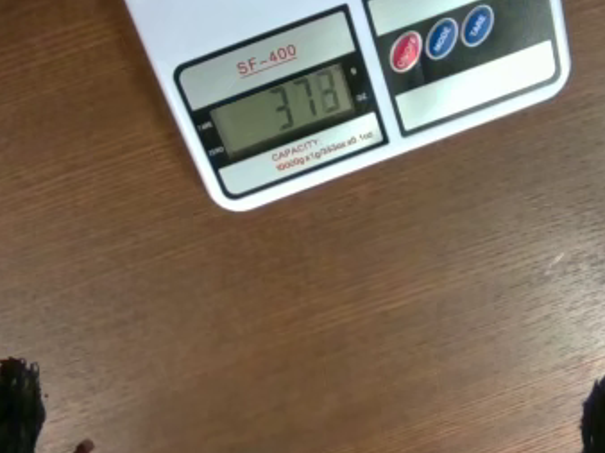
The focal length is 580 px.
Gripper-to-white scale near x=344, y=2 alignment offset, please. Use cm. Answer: 0.8 centimetres to the right and 4.3 centimetres up, roughly.
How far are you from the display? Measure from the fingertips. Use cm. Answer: Close to 14.3 centimetres.
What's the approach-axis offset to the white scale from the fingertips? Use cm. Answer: Still 14.9 centimetres.
